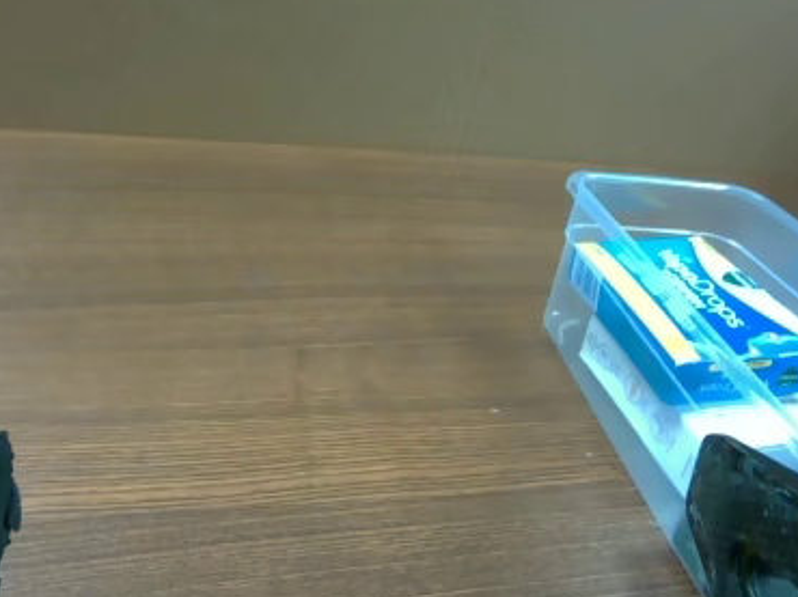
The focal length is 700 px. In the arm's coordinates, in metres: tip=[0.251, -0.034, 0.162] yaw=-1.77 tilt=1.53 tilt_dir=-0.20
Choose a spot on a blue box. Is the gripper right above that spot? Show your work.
Blue box: pixel (766, 335)
Going straight down, the gripper lands: below the image
Offset right in the image ≈ 0.204 m
Offset up in the image ≈ 0.196 m
Image right, in the arm's axes = (cos(yaw), sin(yaw)) = (cos(-1.77), sin(-1.77)) = (-0.198, -0.980)
Image up, in the arm's axes = (-sin(yaw), cos(yaw)) = (0.980, -0.198)
Move = offset right × image right + offset up × image up = 0.204 × (-0.198, -0.980) + 0.196 × (0.980, -0.198) = (0.152, -0.239) m
Target = tip + move = (0.251, -0.034) + (0.152, -0.239) = (0.403, -0.273) m
Distance to move = √(0.152² + (-0.239)²) = 0.283 m
Lined up (within 0.02 m)? 0.283 ≥ 0.02, so no
